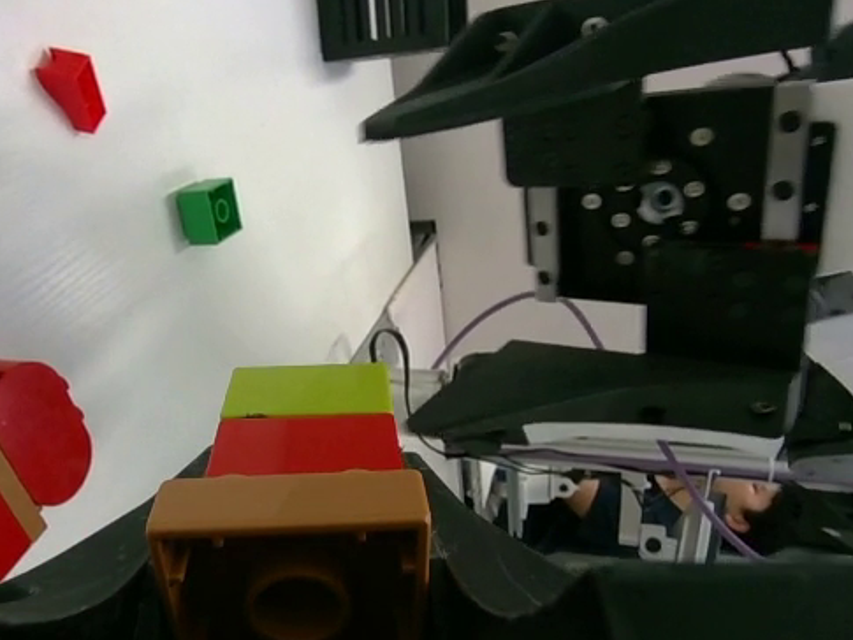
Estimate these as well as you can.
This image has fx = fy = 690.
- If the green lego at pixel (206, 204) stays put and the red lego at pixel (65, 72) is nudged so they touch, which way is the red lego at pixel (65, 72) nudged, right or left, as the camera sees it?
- right
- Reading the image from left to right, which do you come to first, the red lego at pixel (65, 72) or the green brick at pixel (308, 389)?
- the red lego
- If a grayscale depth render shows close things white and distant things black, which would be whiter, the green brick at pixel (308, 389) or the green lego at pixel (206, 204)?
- the green brick
